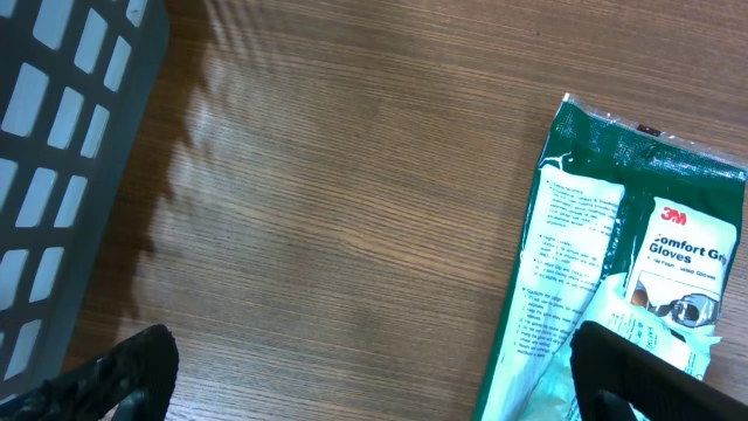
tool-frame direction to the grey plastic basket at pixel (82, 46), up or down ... up
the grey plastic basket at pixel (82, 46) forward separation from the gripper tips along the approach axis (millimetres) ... 109
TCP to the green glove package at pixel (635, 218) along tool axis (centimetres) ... 13.6
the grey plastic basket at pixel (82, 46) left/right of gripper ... left
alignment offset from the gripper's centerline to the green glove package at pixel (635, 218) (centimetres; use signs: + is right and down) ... (16.0, 3.3)
